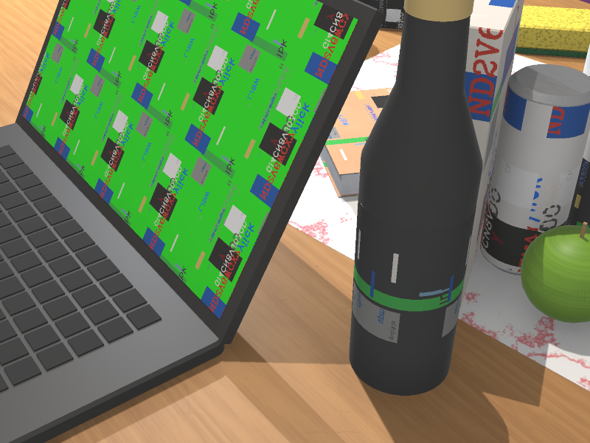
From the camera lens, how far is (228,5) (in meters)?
0.497

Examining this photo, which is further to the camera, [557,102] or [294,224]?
[294,224]

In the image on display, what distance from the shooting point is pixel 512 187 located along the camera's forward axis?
0.495m

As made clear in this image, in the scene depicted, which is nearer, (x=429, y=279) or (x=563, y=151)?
(x=429, y=279)

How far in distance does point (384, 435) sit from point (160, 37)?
30.8cm

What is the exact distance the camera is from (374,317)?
1.377 feet

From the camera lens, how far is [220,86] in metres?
0.493

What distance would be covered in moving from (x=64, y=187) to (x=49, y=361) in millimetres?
188

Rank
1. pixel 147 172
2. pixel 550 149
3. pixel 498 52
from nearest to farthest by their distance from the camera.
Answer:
pixel 498 52 → pixel 550 149 → pixel 147 172

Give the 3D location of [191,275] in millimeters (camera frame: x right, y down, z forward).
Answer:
(-65, 34, 489)

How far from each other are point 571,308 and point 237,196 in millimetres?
209

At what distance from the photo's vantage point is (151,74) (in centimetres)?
54.7

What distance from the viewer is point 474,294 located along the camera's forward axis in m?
0.515

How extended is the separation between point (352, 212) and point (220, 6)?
18.3 centimetres

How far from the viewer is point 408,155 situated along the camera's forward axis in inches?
14.25

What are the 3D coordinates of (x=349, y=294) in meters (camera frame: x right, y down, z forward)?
(0.036, 0.048, 0.516)

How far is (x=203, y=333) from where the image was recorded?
468mm
